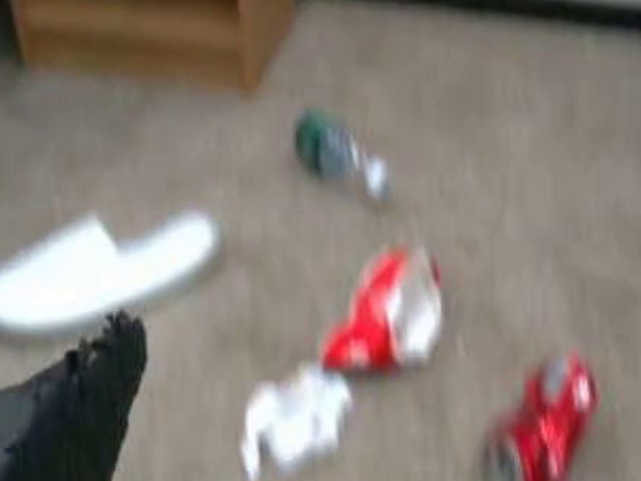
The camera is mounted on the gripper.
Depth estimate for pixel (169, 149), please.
~1008 millimeters
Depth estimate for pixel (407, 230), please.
~871 millimeters
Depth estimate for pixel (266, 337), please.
~733 millimeters
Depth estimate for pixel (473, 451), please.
~622 millimeters
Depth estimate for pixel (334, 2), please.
~1400 millimeters
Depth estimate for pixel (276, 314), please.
~759 millimeters
